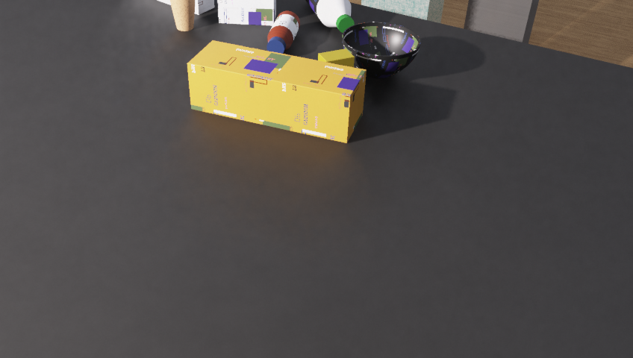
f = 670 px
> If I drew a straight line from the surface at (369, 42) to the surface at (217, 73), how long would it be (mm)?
308
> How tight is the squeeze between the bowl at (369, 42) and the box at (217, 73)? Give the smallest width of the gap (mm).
79
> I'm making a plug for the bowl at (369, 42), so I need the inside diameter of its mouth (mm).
123
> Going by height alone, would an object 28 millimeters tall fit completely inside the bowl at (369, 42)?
yes
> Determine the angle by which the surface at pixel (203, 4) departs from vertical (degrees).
0
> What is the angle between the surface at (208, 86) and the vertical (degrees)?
0
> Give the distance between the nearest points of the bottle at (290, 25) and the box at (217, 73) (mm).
113
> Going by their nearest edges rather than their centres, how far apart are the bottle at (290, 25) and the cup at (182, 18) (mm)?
146
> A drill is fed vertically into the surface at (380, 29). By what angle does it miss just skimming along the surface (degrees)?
14
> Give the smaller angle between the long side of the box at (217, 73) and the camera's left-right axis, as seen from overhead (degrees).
19
